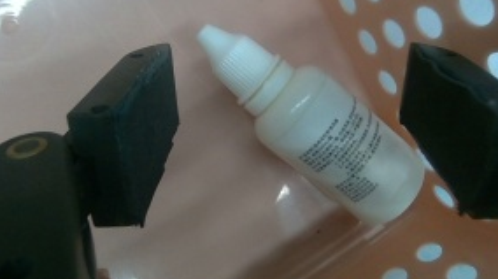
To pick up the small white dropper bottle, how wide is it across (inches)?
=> Around 1.1 inches, I'd say.
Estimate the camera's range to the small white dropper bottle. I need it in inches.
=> The camera is 4.4 inches from the small white dropper bottle.
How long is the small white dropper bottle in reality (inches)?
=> Around 3.3 inches long.
